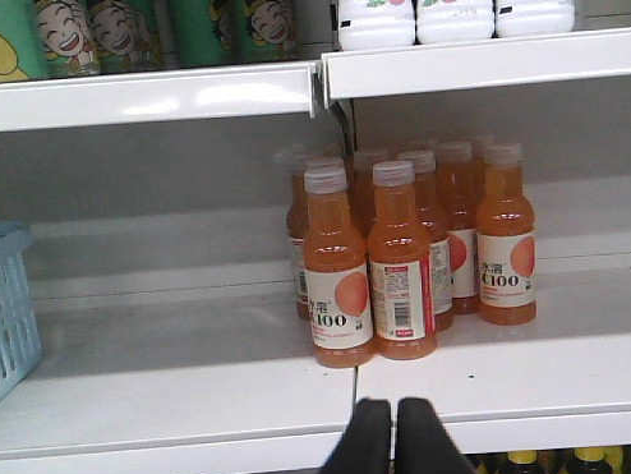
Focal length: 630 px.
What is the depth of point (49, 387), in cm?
64.7
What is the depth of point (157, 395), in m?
0.618
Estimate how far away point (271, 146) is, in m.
0.800
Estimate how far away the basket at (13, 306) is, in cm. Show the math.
Actual size: about 16.6 cm
Endpoints: (13, 222), (13, 386)
Size in the image = 386 - 222 = 164 px
Depth = focal length * actual size / size in the image = 630 * 16.6 / 164 = 63.8 cm
